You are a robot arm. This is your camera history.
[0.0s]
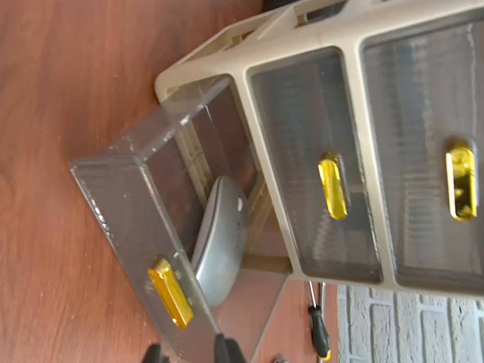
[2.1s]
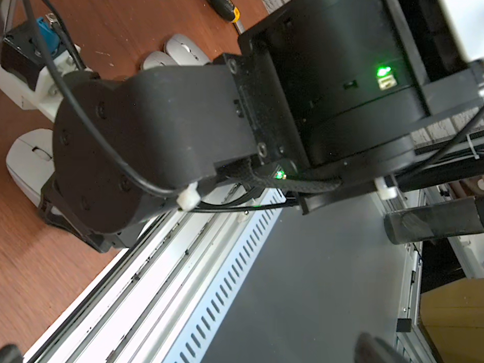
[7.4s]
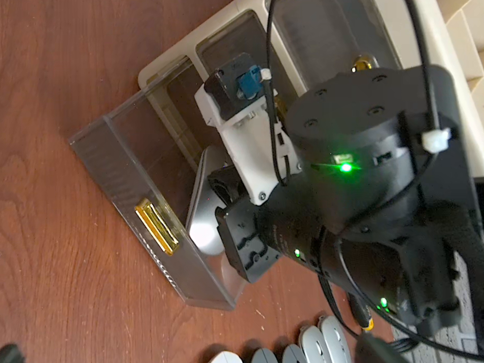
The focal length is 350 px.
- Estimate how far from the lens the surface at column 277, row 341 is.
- 0.452 m
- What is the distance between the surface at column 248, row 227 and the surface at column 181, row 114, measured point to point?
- 0.159 m
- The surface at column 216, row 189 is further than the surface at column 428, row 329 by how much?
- 0.114 m
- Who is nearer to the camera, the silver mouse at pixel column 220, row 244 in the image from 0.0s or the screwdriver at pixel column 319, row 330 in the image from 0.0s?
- the silver mouse
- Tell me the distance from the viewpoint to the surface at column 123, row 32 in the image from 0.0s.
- 0.254 m
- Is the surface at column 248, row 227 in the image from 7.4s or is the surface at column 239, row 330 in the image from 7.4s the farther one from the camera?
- the surface at column 239, row 330 in the image from 7.4s
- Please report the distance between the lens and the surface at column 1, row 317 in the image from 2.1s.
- 0.249 m
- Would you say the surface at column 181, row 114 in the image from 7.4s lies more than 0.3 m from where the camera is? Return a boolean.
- true
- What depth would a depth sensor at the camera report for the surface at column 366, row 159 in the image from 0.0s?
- 0.241 m
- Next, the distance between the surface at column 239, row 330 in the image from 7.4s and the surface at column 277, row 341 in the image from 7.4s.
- 0.074 m
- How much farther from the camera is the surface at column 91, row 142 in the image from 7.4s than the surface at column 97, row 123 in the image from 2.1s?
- 0.129 m
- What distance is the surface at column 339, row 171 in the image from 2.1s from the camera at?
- 0.163 m
